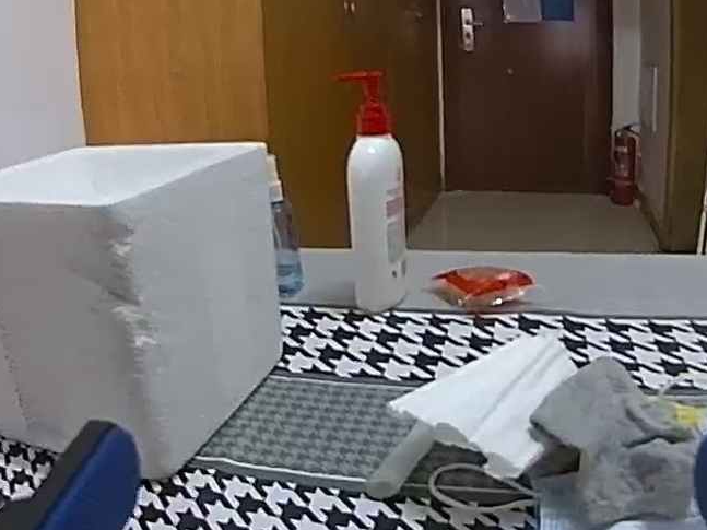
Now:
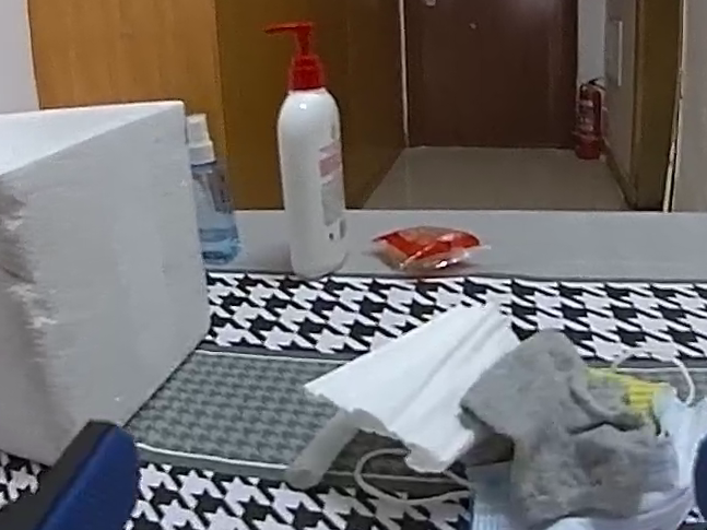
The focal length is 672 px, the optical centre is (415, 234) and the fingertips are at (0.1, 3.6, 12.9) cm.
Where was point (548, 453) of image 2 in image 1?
[608, 464]
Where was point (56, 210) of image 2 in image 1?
[159, 238]
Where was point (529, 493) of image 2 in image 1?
[591, 498]
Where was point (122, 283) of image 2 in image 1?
[210, 310]
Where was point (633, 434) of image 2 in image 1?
[682, 446]
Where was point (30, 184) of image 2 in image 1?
[139, 213]
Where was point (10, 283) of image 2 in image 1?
[115, 304]
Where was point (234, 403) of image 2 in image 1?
[311, 423]
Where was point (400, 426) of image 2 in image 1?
[479, 438]
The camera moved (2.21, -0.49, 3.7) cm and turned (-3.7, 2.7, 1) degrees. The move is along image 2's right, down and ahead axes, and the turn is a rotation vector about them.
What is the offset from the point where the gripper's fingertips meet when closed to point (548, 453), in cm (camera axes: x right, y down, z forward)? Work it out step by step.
Match in image 1: (608, 464)
Lens distortion: too large to triangulate
Depth ≈ 26.7 cm
Right of the camera ≈ 5.6 cm
Down from the camera ≈ 9.2 cm
Offset = (right, down, depth) − fingertips = (5.6, 9.2, 26.7) − (0.1, 3.6, 12.9) = (5.5, 5.6, 13.8) cm
Between the fingers? no
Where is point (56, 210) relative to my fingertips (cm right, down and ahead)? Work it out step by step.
Match in image 1: (159, 238)
Lens distortion: too large to triangulate
Depth ≈ 28.5 cm
Right of the camera ≈ -17.0 cm
Down from the camera ≈ -1.1 cm
Offset = (right, down, depth) − fingertips = (-17.0, -1.1, 28.5) − (0.1, 3.6, 12.9) = (-17.1, -4.7, 15.6) cm
Between the fingers? no
